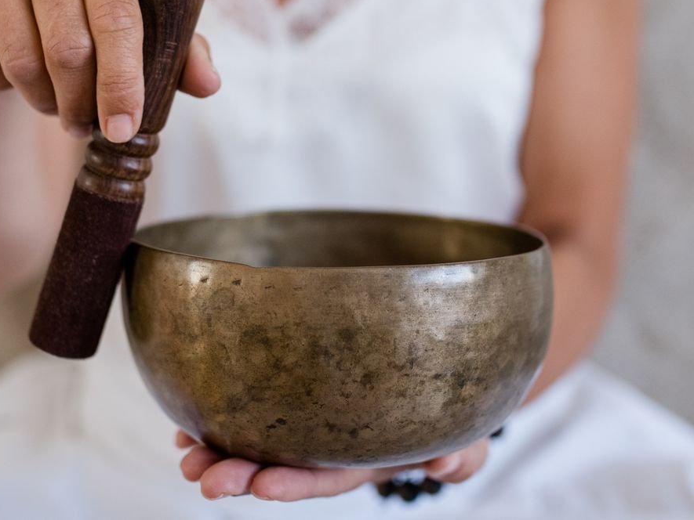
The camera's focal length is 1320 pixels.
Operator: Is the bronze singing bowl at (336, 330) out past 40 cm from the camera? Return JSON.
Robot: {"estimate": true}
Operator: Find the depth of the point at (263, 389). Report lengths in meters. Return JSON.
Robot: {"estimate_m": 0.527}
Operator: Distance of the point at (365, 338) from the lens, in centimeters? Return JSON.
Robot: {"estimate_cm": 51.8}
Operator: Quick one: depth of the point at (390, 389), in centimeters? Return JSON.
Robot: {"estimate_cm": 52.5}
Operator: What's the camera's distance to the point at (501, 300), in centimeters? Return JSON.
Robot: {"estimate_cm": 54.2}
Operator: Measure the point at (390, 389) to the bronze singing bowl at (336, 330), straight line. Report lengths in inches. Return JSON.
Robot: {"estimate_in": 1.3}
